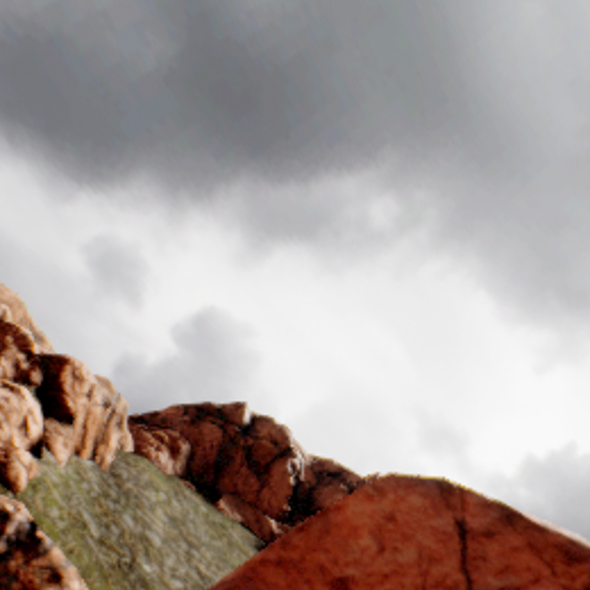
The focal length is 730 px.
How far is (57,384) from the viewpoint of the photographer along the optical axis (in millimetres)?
49938

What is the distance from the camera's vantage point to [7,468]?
38909 millimetres

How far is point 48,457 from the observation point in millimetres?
45763

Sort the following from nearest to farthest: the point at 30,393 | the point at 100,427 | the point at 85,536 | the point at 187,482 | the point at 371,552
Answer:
the point at 371,552
the point at 85,536
the point at 30,393
the point at 100,427
the point at 187,482

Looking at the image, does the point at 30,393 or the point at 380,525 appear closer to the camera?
the point at 380,525

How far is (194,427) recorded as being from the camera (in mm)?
71731

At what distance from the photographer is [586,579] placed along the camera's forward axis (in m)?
19.4

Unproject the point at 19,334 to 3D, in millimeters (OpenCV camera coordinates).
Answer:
(-17818, 3076, 49643)

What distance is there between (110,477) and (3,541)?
109ft

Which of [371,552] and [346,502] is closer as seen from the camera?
[371,552]

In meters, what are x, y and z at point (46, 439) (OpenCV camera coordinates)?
(-15.63, 9.59, 47.28)

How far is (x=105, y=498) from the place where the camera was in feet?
157

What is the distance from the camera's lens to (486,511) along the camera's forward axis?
73.1 ft

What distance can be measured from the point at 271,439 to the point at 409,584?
178 feet

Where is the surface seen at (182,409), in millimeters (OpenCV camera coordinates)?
(-11189, 12325, 74948)

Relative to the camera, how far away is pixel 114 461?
57.8 m

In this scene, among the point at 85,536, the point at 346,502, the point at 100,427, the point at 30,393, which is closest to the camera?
the point at 346,502

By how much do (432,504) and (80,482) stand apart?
102 ft

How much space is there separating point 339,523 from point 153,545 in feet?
97.4

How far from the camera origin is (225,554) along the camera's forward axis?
2220 inches

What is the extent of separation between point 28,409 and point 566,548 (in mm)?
34446

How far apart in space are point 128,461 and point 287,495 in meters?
18.5

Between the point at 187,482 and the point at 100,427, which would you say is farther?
the point at 187,482
